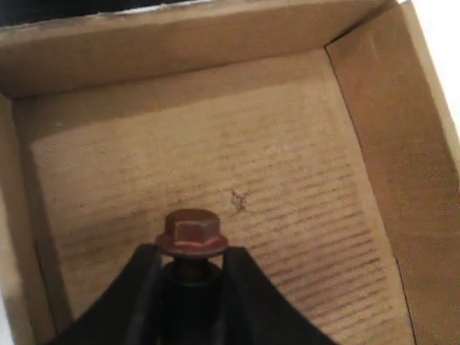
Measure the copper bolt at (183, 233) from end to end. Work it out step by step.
Actual size ≈ 1.6 cm
Endpoints: (162, 233), (220, 233)
Size in the image = 220 - 162 = 58 px
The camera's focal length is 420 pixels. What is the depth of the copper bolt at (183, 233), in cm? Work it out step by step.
Depth = focal length × actual size / size in the image = 420 × 1.6 / 58 = 11.6 cm
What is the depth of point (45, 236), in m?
0.146
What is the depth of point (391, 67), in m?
0.163
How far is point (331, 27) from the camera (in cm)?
16.9
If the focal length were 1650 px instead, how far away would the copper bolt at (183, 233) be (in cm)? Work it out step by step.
Depth = focal length × actual size / size in the image = 1650 × 1.6 / 58 = 45.5 cm
